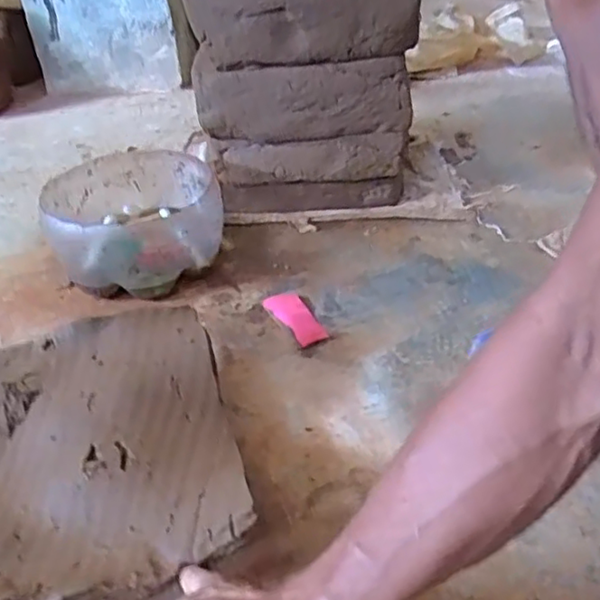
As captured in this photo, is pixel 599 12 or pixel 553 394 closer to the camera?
pixel 553 394

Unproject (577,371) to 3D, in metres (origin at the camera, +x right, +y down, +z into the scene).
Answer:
(0.143, 0.037, 0.326)

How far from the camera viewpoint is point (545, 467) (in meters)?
0.331

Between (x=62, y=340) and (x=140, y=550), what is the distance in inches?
10.45

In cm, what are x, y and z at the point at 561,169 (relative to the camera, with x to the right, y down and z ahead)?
(45.6, -22.8, 110.6)

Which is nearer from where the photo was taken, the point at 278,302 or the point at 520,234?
the point at 278,302

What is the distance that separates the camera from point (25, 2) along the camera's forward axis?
1.376m

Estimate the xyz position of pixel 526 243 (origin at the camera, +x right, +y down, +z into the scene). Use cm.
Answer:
(32.4, -8.1, 90.7)

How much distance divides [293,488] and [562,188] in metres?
0.719

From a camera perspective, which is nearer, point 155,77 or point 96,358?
point 96,358

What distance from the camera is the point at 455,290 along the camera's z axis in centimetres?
83.4

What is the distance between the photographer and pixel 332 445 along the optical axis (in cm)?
63.7

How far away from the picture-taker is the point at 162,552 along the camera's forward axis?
47.2 cm

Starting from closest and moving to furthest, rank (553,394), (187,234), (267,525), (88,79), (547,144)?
(553,394) < (267,525) < (187,234) < (547,144) < (88,79)

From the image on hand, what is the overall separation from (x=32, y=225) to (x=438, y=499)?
874 millimetres

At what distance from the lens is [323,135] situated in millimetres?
906

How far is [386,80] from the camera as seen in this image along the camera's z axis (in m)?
0.865

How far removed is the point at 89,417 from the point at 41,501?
0.087 m

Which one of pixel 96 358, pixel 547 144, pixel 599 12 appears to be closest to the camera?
pixel 599 12

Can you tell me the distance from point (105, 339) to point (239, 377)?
6.10 inches

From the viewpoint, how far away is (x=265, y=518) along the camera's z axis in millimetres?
572

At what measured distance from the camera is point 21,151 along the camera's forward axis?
132.3 centimetres

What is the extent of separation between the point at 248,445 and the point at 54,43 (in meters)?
1.280
